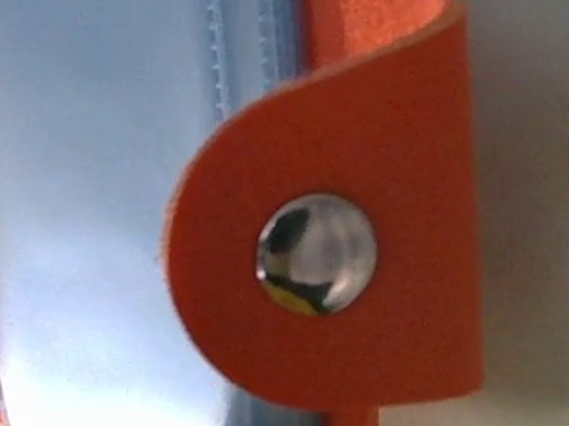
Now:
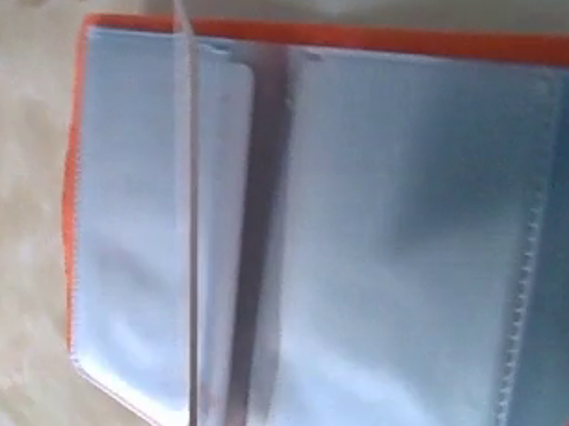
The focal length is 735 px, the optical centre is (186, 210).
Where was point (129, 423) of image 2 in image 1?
out of view
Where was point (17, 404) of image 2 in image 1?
out of view
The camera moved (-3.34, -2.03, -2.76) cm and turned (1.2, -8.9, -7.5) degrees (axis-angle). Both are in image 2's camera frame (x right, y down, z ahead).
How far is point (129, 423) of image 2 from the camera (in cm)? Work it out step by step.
Match in image 1: out of view, so can't triangulate
Depth ≈ 21.5 cm
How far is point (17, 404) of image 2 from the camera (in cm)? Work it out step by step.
Match in image 1: out of view, so can't triangulate
Depth ≈ 26.7 cm
